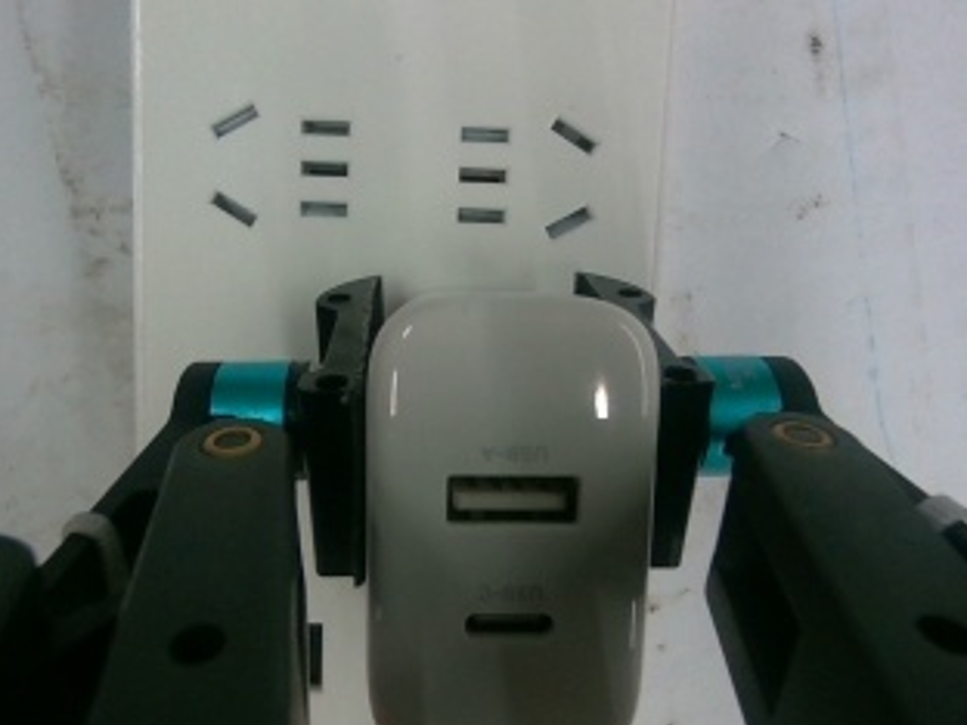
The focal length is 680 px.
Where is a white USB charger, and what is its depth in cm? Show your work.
Location: (512, 525)
Opposite edges: (367, 517), (652, 517)
Size in the image = 652 - 367 = 285 px
True size ≈ 3.4 cm
Distance from the camera = focal length · true size / size in the image = 680 · 3.4 / 285 = 8.1 cm
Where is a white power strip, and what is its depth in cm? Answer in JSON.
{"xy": [419, 94], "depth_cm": 10.6}
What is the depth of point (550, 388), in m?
0.077
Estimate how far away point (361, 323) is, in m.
0.090
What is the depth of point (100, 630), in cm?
6.2
